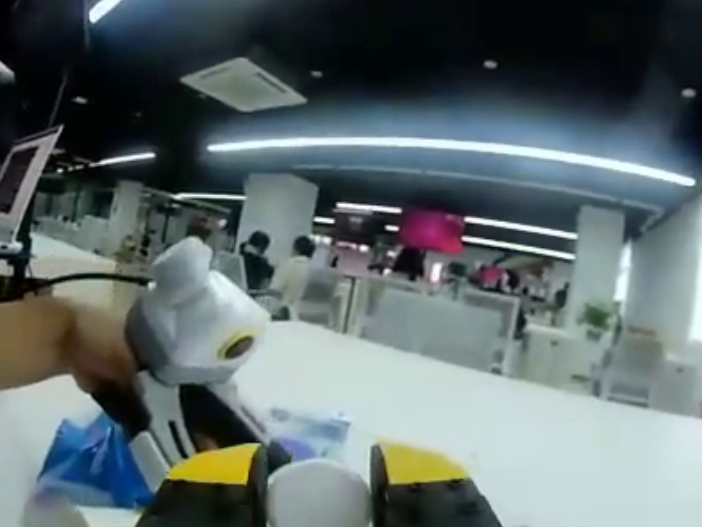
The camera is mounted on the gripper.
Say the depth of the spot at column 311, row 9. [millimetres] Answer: around 2271 millimeters
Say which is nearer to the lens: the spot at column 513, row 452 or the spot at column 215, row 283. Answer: the spot at column 215, row 283
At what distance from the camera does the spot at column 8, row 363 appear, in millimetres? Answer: around 164 millimeters
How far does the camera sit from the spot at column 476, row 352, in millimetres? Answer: around 1193 millimeters
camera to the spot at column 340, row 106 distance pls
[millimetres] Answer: around 3784 millimeters
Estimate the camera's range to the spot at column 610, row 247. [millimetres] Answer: around 4694 millimeters
